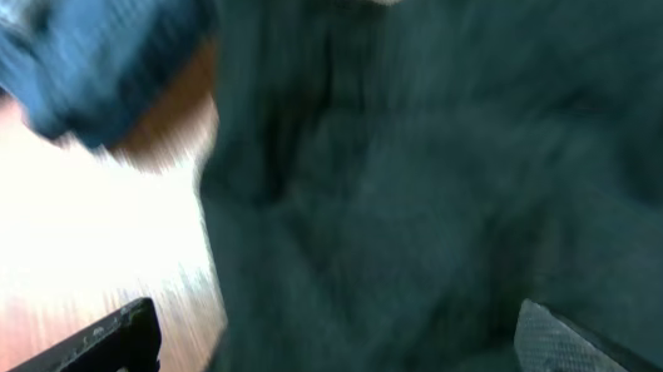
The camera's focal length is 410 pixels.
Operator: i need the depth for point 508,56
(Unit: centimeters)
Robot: Roughly 17 centimeters.
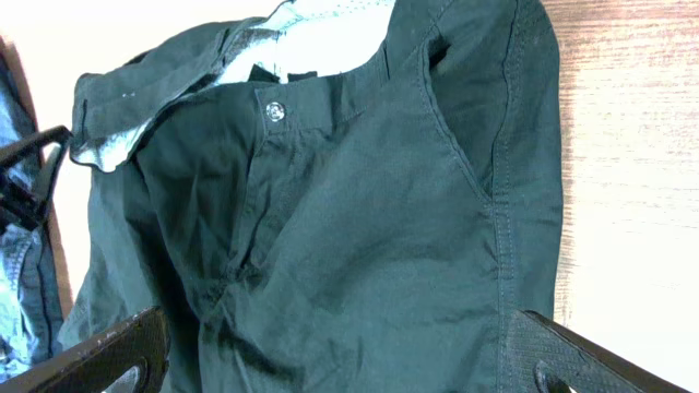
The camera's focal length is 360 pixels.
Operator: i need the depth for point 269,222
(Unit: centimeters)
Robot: Roughly 31 centimeters.
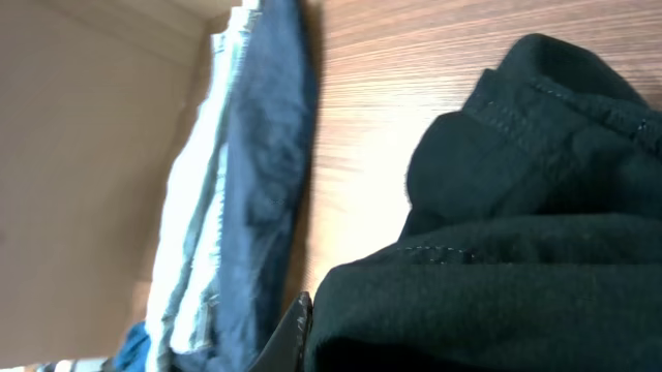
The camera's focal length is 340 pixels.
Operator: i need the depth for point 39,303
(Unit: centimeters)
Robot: Roughly 62 centimeters.
